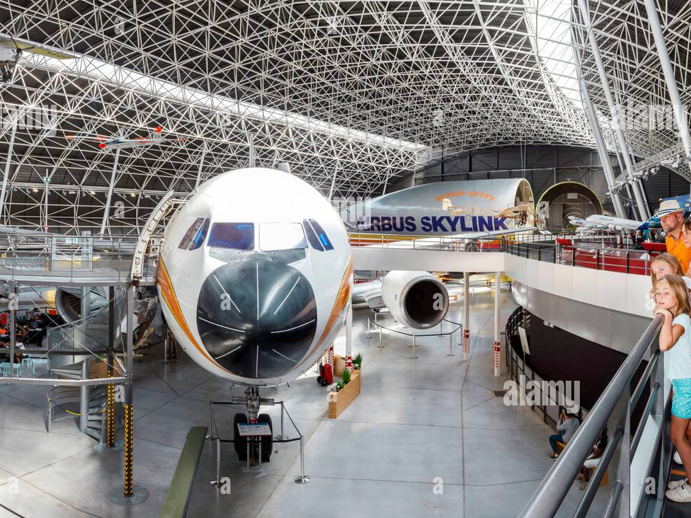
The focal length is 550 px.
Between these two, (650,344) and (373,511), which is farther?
(373,511)

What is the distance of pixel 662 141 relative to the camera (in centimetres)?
5401

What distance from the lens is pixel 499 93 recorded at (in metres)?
48.3

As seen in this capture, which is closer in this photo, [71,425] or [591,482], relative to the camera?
[591,482]

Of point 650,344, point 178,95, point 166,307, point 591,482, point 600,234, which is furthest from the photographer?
point 178,95

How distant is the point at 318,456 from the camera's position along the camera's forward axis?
47.6 feet

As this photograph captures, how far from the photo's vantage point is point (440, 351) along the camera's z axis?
88.1 feet

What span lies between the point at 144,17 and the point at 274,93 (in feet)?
49.2

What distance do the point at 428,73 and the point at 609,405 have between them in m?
43.1

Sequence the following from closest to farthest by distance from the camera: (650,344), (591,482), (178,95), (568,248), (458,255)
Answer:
(591,482)
(650,344)
(568,248)
(458,255)
(178,95)

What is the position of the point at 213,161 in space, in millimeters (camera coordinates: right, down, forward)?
(-14280, -10527, 58496)

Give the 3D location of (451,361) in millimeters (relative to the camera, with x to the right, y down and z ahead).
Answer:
(4759, 4602, 24964)

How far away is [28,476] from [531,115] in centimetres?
5323

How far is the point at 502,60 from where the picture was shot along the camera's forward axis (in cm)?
3914

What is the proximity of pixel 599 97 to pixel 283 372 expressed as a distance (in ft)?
153

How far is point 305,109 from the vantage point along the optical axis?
4984 cm

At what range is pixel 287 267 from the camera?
28.0 feet

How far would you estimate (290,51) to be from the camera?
37.4 metres

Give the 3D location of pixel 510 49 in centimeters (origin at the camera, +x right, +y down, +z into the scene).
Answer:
(1106, -1404, 3658)

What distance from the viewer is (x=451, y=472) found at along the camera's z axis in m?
13.6

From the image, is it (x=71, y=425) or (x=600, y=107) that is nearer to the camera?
(x=71, y=425)

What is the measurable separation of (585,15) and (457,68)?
52.2 feet

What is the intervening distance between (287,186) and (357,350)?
17.2 metres
